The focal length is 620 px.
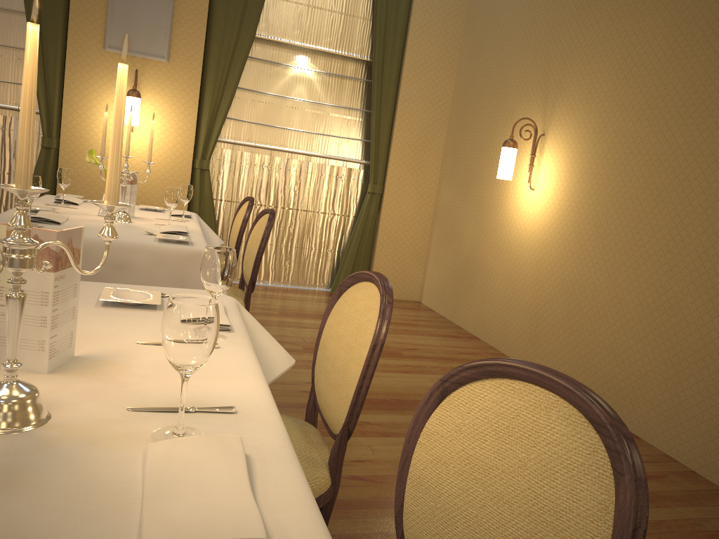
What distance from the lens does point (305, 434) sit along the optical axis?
171cm

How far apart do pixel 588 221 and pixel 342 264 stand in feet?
9.07

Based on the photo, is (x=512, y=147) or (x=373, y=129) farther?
(x=373, y=129)

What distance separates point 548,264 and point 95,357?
3657mm

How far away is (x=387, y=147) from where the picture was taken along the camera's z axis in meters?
6.11

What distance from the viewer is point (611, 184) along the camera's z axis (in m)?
3.87

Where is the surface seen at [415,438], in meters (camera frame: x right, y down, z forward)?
(0.10, 0.30, 1.11)

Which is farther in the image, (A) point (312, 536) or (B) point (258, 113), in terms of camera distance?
(B) point (258, 113)

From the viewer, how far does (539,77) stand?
474cm

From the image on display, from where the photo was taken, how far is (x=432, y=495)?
1.06 m

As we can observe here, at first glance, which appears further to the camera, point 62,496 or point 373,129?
point 373,129

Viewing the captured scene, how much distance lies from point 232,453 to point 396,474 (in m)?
1.82

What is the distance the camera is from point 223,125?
19.1ft

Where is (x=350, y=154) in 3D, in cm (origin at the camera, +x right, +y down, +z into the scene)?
(-9, -115, 622)

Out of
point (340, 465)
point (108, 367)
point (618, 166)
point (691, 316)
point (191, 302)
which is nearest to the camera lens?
point (191, 302)

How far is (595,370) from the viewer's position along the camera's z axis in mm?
3862

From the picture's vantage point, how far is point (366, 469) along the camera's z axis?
262 centimetres

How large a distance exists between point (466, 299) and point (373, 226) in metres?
1.28

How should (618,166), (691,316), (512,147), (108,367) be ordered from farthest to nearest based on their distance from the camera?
(512,147)
(618,166)
(691,316)
(108,367)

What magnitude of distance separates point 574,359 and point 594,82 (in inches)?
72.3

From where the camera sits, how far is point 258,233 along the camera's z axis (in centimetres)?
338

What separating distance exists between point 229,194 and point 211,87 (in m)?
0.99

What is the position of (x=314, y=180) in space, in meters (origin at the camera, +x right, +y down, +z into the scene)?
(-0.45, -0.88, 6.12)
